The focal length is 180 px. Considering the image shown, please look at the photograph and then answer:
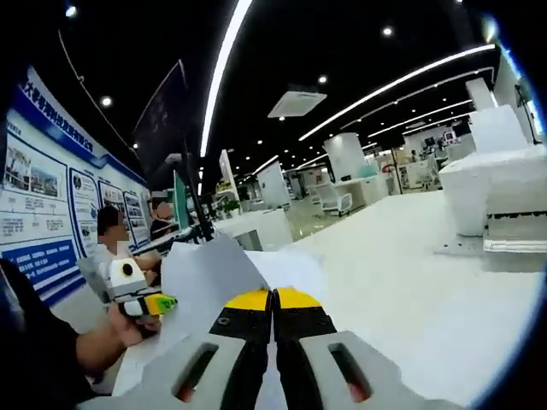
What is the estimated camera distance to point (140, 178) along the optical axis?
13.054ft

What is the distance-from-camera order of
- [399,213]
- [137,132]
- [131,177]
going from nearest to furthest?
[399,213] < [137,132] < [131,177]

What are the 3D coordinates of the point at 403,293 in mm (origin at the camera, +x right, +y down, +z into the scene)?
(189, 124, 187)

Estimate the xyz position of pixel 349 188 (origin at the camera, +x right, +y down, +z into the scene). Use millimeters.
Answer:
(1672, -422, 3639)

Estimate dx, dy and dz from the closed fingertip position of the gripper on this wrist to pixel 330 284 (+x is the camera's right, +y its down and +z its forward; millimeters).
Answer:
(94, 85, 171)

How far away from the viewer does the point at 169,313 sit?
0.191 metres

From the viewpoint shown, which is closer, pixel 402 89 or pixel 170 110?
pixel 170 110

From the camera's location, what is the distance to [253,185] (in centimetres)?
517.6

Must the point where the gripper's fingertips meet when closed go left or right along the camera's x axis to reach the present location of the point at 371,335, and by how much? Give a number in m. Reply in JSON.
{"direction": "right", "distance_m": 0.103}

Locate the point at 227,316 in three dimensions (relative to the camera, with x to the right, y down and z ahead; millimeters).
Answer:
(-22, 54, 76)

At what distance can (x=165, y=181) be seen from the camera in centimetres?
134.3

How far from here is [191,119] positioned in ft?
1.851

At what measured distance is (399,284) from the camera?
0.693ft

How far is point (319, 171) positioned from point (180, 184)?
5.009 meters

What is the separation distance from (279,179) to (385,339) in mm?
2458

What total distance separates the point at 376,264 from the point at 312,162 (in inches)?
207.66

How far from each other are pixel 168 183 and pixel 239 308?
1597 millimetres

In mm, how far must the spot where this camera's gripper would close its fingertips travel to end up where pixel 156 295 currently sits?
196

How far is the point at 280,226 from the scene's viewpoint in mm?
2070

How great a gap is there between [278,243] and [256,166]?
352.4cm

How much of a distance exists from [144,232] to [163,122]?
375.9 cm

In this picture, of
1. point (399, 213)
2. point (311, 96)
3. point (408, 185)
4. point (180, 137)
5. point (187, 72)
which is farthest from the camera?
point (408, 185)

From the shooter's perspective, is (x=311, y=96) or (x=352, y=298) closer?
(x=352, y=298)

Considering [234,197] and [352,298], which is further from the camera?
[234,197]

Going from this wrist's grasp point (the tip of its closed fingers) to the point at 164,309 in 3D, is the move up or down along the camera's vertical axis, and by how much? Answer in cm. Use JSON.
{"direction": "down", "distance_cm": 8.6}

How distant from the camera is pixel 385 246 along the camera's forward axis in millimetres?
357

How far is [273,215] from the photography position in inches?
80.47
